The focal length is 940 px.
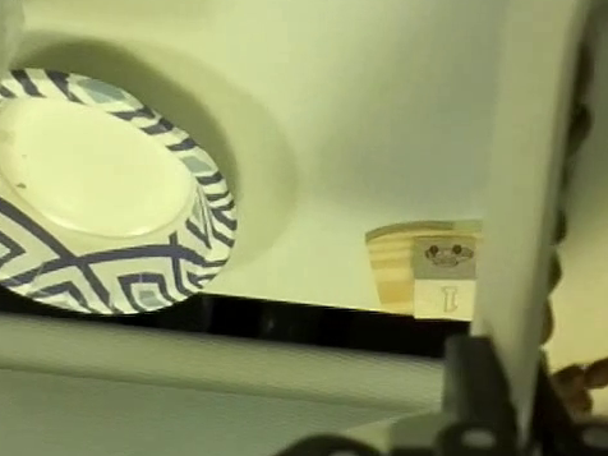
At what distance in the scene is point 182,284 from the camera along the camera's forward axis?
1.593 feet

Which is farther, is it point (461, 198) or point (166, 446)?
point (166, 446)

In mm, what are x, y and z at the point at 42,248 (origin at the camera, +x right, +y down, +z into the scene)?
(-138, 11, 497)

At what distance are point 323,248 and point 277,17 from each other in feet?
0.466

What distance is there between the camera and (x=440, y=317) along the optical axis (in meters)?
0.497

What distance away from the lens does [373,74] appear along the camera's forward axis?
1.355ft

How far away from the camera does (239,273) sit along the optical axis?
0.518 metres

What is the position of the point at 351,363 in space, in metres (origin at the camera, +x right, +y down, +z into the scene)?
(0.030, 0.085, 0.579)

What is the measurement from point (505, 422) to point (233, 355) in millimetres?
457

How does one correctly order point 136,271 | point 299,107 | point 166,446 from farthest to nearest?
1. point 166,446
2. point 136,271
3. point 299,107

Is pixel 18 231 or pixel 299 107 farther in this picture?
pixel 18 231

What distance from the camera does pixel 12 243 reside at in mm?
495

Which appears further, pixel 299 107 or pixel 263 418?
pixel 263 418

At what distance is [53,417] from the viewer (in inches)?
22.25

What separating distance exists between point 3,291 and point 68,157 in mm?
166

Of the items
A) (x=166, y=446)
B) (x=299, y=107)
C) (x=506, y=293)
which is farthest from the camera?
(x=166, y=446)

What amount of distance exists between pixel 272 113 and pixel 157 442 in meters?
0.232

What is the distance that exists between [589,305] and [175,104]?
28.6 centimetres

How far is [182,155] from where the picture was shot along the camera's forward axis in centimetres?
42.7

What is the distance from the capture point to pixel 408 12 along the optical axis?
0.387 meters

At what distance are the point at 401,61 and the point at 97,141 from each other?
0.147 m

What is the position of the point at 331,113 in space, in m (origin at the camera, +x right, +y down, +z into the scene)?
(0.013, -0.052, 0.431)

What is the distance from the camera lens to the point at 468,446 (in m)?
0.123
